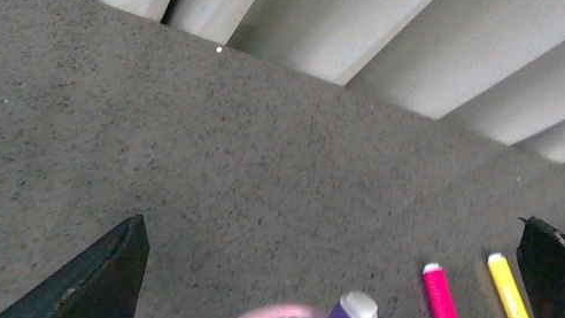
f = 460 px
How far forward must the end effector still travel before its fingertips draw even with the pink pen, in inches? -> The fingertips would draw even with the pink pen after a forward move of 7.0 in.
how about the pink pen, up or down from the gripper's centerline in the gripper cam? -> From the wrist cam's viewpoint, getting the tool on the pink pen means going down.
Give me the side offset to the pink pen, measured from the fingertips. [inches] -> With respect to the gripper tips, the lateral displacement of the pink pen is 4.2 in to the right.
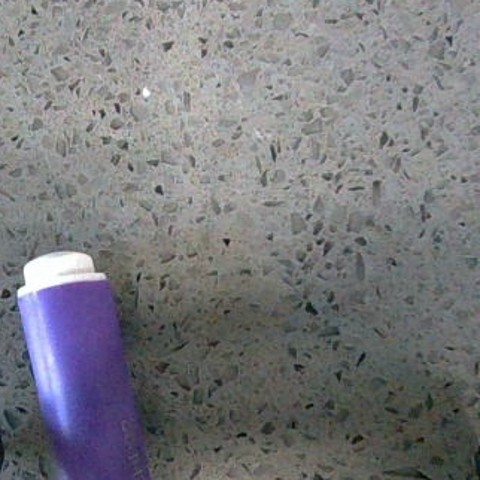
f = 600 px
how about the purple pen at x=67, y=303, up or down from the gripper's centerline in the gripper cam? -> From the wrist cam's viewpoint, getting the tool on the purple pen means going up.
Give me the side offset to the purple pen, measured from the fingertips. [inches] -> With respect to the gripper tips, the lateral displacement of the purple pen is 1.0 in to the left.
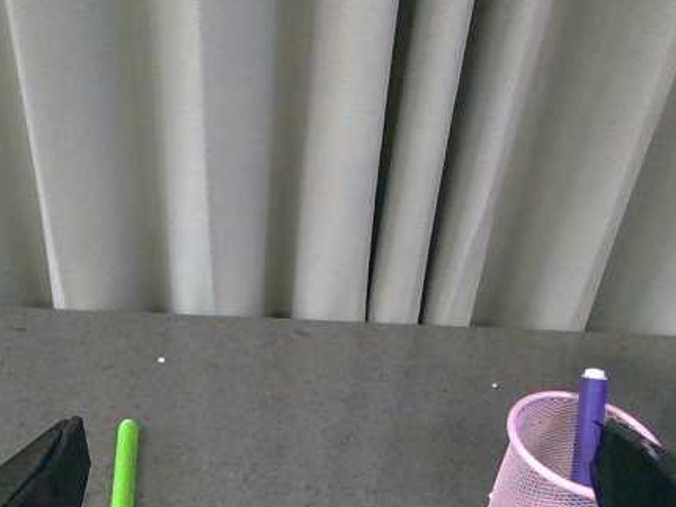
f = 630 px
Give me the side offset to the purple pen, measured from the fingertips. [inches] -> With respect to the gripper tips, the lateral displacement of the purple pen is 7.5 in to the right.
